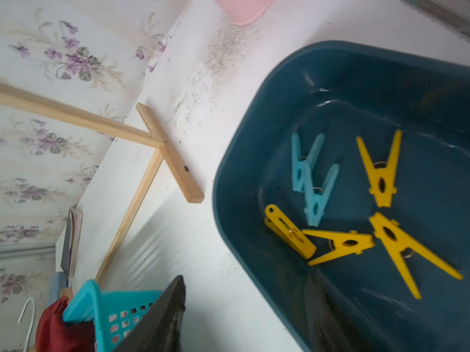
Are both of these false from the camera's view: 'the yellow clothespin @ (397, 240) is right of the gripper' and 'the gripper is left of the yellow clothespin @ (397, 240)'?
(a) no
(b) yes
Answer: (a) no
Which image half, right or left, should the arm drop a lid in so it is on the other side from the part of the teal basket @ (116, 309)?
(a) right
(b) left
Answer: (a) right
